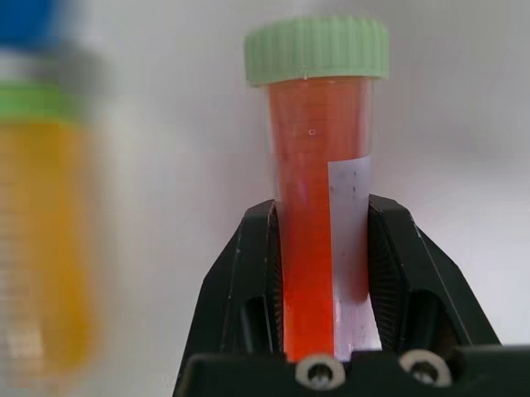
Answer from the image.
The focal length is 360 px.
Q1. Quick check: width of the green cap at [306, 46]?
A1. About 1.1 centimetres

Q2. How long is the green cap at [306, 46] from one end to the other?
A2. About 3.2 centimetres

